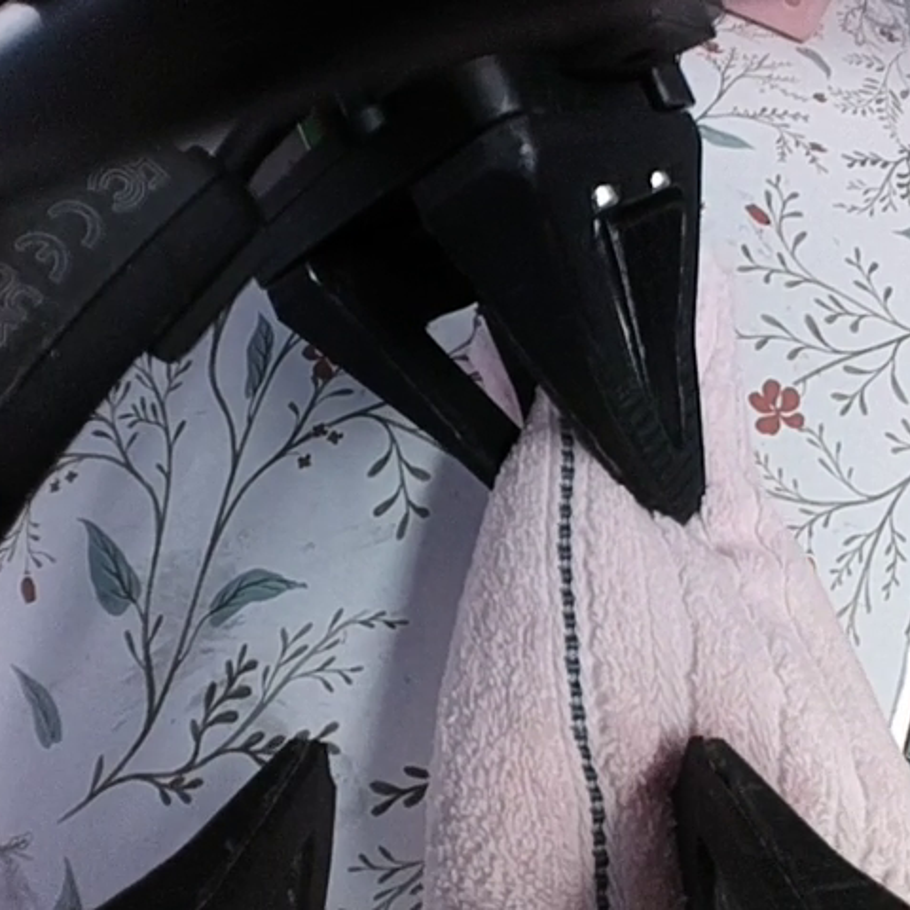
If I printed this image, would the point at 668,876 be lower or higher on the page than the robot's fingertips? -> lower
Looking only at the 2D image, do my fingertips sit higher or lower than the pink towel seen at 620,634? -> lower
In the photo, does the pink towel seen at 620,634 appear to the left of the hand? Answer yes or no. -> no
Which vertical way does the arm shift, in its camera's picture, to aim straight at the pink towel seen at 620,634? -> up
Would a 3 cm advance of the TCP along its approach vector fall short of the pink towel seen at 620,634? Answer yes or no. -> no
